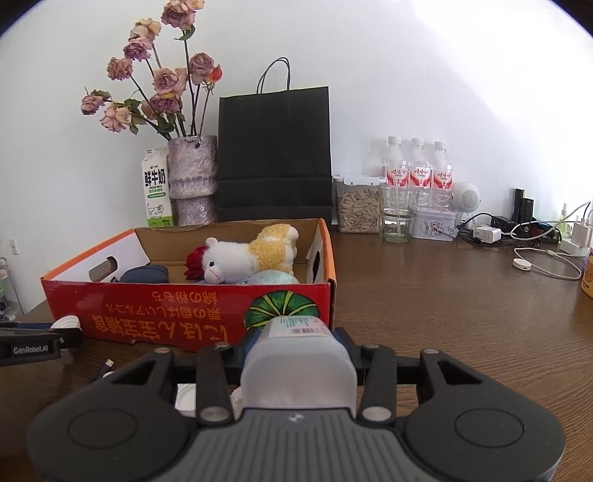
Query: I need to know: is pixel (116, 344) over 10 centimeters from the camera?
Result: yep
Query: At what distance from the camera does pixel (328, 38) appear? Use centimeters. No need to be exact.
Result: 53 centimeters.
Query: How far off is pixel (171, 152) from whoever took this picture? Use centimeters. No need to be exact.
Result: Maybe 57 centimeters.
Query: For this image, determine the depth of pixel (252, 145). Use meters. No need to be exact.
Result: 0.57 meters or so.
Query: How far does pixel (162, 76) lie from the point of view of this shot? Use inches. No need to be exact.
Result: Roughly 16 inches.
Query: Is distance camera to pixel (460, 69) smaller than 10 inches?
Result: nope
